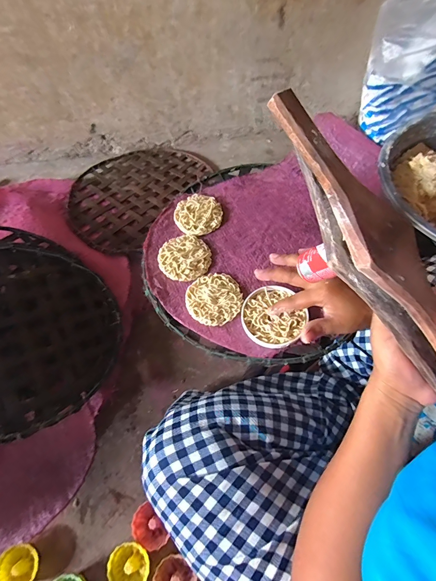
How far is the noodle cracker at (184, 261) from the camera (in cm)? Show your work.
Endpoints: (157, 258), (211, 258)
Actual size ≈ 8.4 cm
Apparent size = 211 − 157 = 54 px
Focal length ≈ 310 px
Distance from the camera = focal length × actual size / apparent size = 310 × 8.4 / 54 = 48.2 cm
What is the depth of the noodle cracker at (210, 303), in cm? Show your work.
Endpoints: (184, 300), (243, 300)
Actual size ≈ 8.4 cm
Apparent size = 243 − 184 = 59 px
Distance from the camera = focal length × actual size / apparent size = 310 × 8.4 / 59 = 44.1 cm
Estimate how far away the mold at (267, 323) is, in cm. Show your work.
Endpoints: (240, 317), (309, 317)
Actual size ≈ 9.3 cm
Apparent size = 309 − 240 = 69 px
Distance from the camera = focal length × actual size / apparent size = 310 × 9.3 / 69 = 41.8 cm
